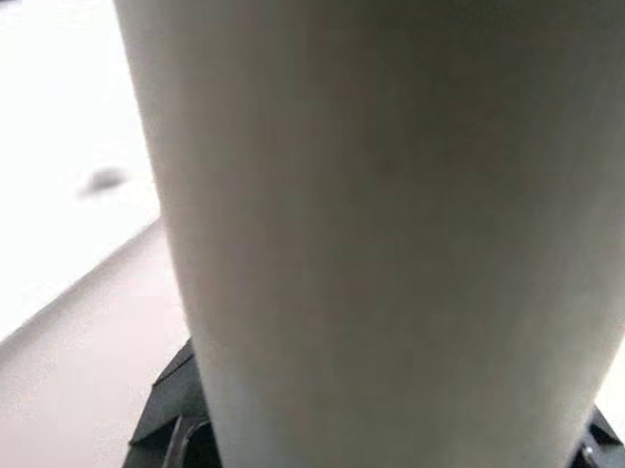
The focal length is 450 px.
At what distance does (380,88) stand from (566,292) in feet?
0.103

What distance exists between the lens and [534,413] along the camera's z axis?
0.060m

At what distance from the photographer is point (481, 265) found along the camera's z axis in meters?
0.045

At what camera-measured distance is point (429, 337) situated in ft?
0.163

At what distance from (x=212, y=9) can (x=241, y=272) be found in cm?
2.6

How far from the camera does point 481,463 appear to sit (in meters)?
0.063

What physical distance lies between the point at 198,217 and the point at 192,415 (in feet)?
0.107

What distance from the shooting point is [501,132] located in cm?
3.9

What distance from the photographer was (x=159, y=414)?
0.214 ft

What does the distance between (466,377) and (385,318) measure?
14 mm

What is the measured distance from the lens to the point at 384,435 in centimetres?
5.8

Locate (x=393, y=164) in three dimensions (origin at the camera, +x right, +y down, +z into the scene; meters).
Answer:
(0.007, -0.006, 0.040)

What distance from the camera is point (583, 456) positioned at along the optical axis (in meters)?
0.065

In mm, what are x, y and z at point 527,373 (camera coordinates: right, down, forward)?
(26, 17, 54)

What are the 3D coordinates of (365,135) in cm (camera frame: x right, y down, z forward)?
(0.5, -0.9, 3.9)

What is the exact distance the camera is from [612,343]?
2.35 inches

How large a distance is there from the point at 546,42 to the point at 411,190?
1.6 centimetres
